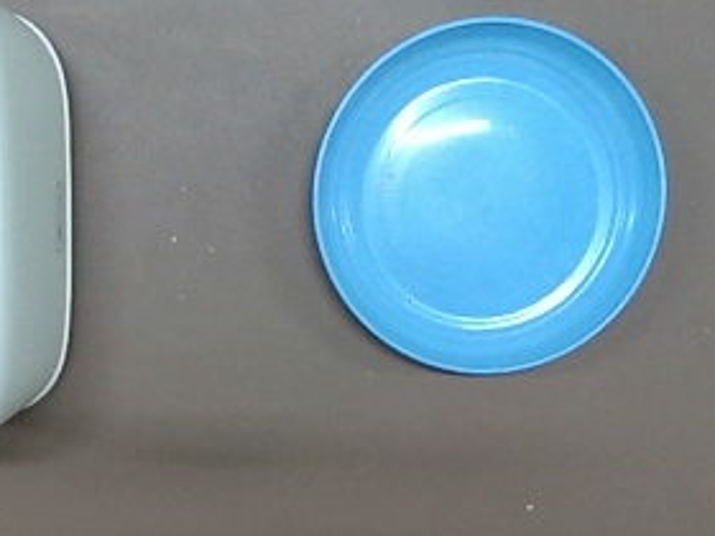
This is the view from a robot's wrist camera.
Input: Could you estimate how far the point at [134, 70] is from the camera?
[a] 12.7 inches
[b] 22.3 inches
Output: b
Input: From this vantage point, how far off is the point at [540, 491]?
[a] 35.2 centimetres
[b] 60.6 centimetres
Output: b
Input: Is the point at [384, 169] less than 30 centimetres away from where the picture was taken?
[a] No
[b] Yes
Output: a
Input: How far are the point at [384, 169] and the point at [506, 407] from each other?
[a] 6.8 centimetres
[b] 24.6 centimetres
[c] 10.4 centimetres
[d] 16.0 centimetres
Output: d
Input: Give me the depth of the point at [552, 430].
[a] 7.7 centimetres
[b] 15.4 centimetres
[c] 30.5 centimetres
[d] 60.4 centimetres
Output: d
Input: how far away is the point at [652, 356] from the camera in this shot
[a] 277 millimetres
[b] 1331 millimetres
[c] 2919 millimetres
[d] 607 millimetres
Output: d
